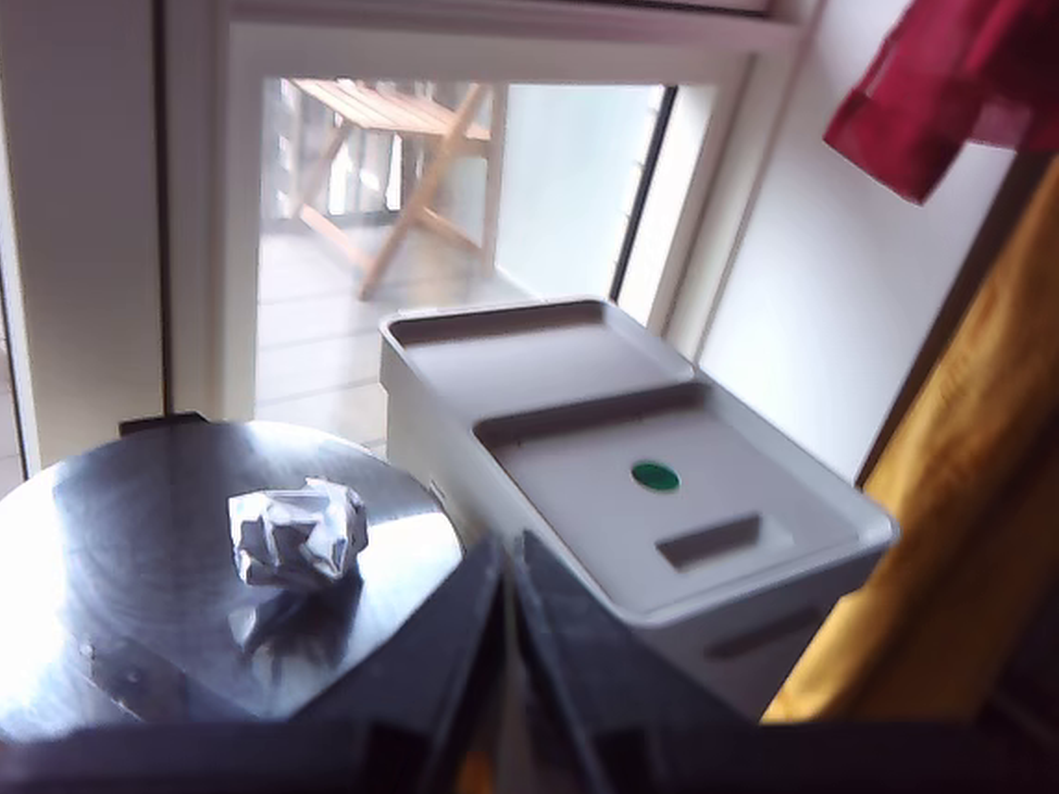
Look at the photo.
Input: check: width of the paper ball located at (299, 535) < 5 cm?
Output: No.
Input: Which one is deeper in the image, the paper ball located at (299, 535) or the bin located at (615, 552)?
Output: The bin.
